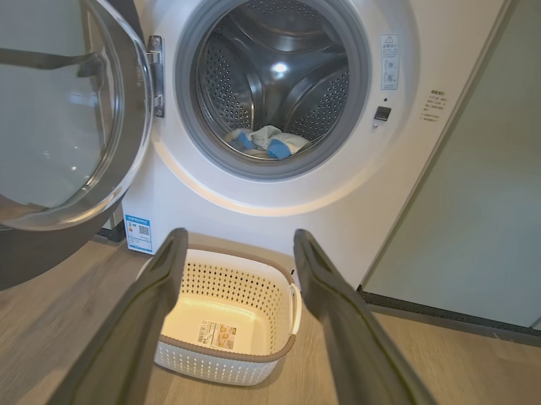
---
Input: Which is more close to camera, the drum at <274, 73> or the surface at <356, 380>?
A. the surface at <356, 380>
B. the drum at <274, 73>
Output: A.
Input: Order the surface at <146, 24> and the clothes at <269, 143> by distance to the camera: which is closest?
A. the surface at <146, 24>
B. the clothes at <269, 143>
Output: A.
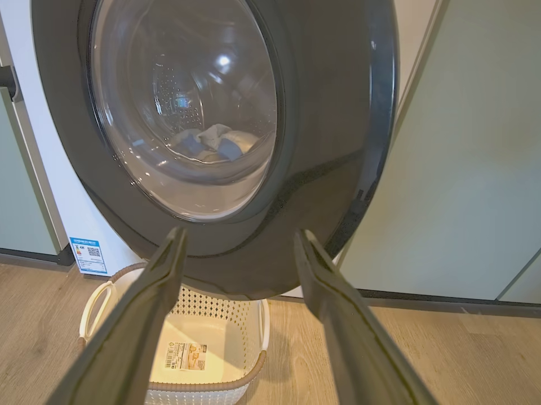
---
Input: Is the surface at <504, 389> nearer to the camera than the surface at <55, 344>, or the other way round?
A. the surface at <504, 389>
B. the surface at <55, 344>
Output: B.
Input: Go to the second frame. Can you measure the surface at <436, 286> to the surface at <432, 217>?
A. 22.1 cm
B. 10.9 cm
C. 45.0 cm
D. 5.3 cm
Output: A.
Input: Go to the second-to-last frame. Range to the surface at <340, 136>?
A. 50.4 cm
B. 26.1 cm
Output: A.
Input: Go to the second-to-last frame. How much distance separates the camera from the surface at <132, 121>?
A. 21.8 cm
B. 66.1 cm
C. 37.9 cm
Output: C.
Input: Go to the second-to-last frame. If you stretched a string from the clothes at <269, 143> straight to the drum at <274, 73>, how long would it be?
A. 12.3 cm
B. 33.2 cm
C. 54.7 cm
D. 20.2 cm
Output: D.
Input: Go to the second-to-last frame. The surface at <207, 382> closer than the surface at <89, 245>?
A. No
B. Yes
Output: B.
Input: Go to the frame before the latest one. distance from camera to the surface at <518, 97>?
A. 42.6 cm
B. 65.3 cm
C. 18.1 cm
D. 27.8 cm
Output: A.
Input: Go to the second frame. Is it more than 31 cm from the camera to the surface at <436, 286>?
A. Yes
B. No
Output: A.
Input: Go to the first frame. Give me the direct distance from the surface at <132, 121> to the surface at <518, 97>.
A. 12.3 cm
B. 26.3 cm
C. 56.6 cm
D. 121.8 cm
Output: C.
